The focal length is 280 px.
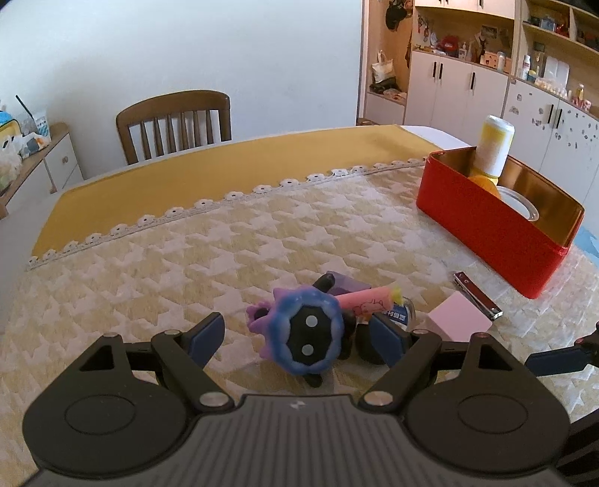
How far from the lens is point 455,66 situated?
1612 mm

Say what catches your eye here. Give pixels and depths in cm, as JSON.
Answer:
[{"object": "purple toy", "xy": [307, 333], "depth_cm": 13.5}]

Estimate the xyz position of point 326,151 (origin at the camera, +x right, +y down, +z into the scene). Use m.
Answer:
(0.046, -0.152, 0.412)

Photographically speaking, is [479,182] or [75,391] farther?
[479,182]

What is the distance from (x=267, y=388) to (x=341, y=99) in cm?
132.1

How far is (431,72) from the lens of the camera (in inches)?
72.50

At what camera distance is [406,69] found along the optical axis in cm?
232.5

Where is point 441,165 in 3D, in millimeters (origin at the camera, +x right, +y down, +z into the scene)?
(148, -87, 251)

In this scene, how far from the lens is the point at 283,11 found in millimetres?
812

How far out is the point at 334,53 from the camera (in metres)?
1.015

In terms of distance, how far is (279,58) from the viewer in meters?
0.944

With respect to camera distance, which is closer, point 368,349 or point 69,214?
point 368,349

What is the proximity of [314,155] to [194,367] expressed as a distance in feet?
1.219

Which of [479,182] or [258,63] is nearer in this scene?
[479,182]

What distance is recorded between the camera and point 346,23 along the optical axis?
92.9 cm

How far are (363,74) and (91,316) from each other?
3.204 metres

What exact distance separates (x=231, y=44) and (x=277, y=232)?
977mm

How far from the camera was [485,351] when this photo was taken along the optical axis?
76 mm
